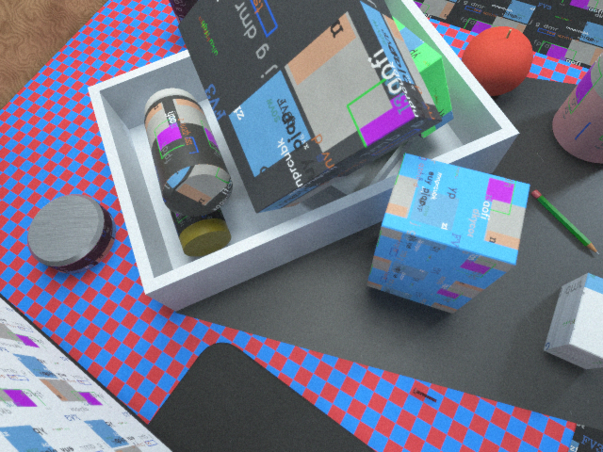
straight-line distance the box near <578, 323> to the surface at <54, 259> (centimetres):
50
spatial distance the jar near <186, 154> to the surface at <231, 428> (centimetres):
25
nearer item, the surface at <355, 154> vs the surface at <231, 428>:
surface at <355, 154>
the surface at <196, 160> → the surface at <167, 302> length (centimetres):
14
the jar near <186, 154> depth (centimetres):
36
the box near <578, 323> observed depth (centimetres):
35
true distance the surface at <355, 154> to the surface at <37, 229> (centimetres):
36
